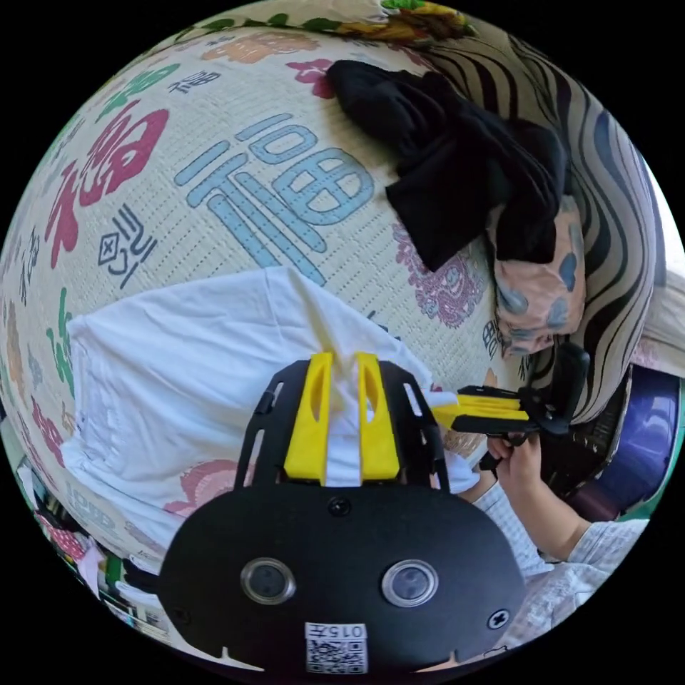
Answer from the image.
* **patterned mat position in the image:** <235, 185>
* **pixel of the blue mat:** No blue mat in view
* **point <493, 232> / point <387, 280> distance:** 8.8 inches
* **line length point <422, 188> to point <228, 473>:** 16.3 inches
